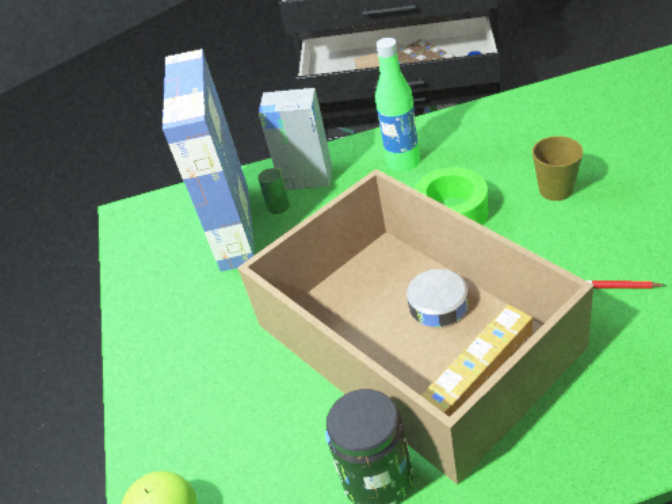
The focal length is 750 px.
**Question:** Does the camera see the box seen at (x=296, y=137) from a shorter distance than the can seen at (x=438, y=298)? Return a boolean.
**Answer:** false

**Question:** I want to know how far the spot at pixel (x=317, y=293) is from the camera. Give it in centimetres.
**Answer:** 112.1

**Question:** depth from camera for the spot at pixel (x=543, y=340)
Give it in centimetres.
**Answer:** 85.5

